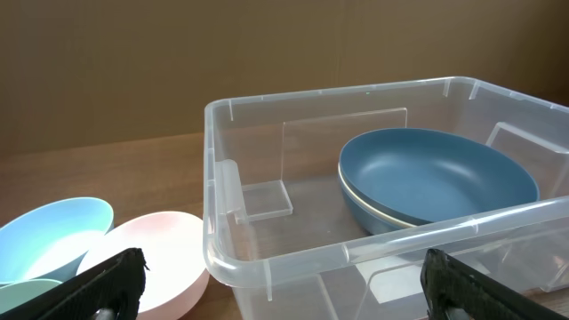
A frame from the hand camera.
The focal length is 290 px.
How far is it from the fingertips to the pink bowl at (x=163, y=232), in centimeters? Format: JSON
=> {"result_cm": 25.8}
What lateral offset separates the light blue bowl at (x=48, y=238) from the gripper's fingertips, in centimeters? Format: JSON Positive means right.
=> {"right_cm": -27.6}
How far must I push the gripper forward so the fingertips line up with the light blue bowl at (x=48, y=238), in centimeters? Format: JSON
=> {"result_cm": 18.6}
